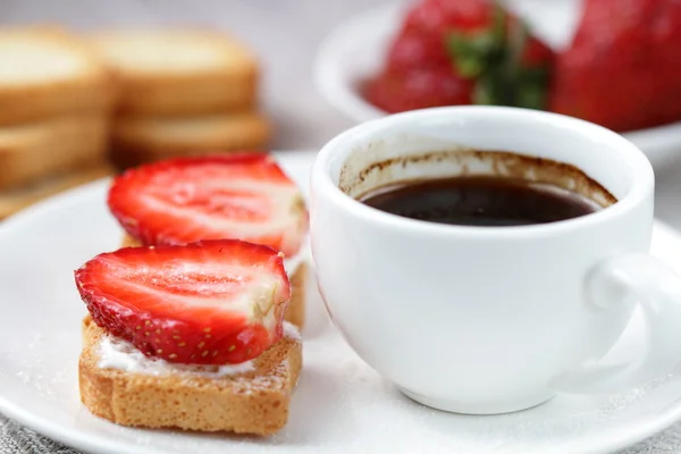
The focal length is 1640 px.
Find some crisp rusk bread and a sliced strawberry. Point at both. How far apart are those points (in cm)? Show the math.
Crisp rusk bread: at (192, 392), depth ≈ 28.5 cm
Sliced strawberry: at (191, 299), depth ≈ 28.9 cm
Offset in the image plane ≈ 1.6 cm
Depth offset = 28.9 − 28.5 = 0.4 cm
Straight-line distance = √(offset in the image plane² + depth offset²) = √(1.6² + 0.4²) = 1.6 cm
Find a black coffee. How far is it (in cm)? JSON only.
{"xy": [480, 201], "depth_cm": 31.6}
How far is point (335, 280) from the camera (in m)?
0.29
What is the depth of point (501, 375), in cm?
28.3
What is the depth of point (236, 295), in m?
0.29
